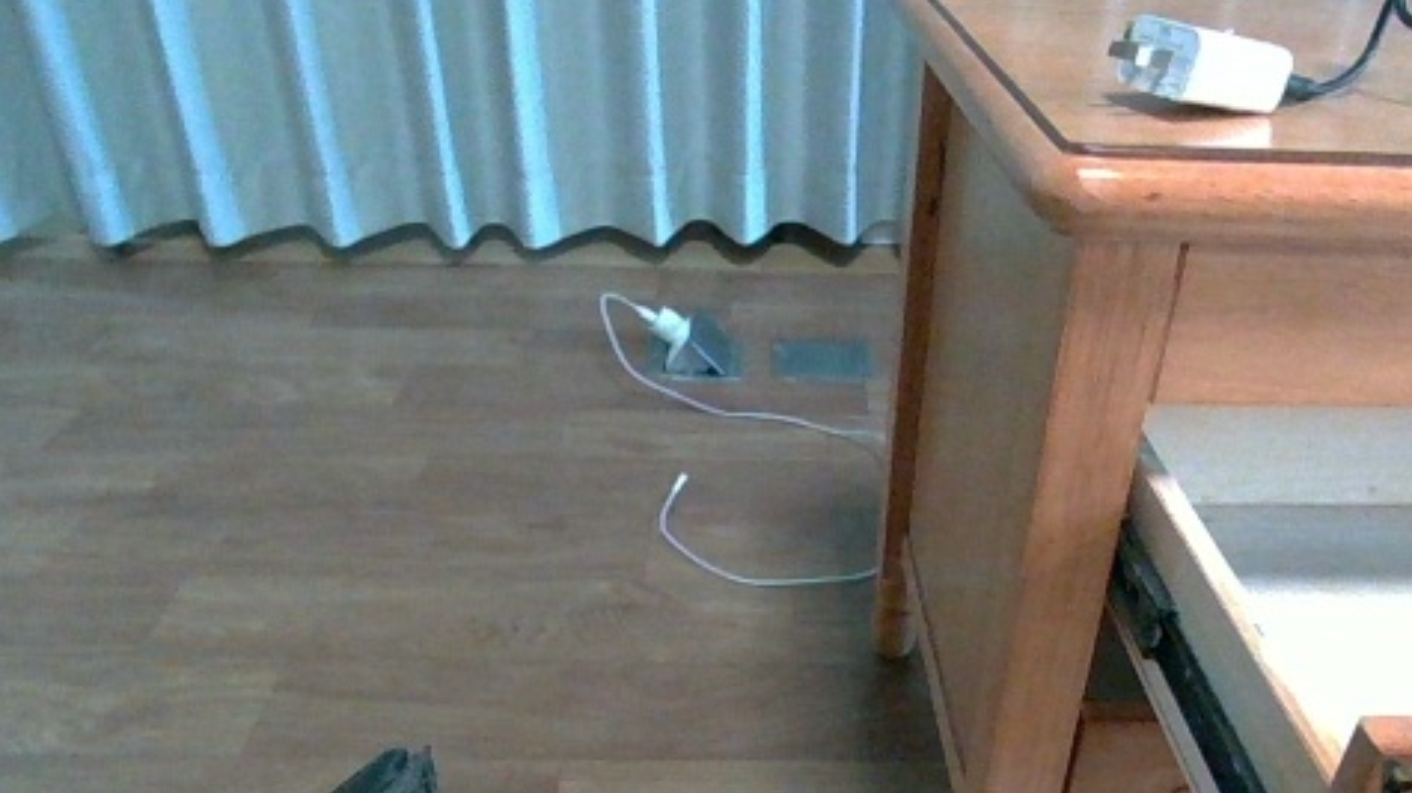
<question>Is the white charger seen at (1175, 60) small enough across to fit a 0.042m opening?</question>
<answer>yep</answer>
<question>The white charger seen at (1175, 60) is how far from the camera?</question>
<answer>0.39m</answer>
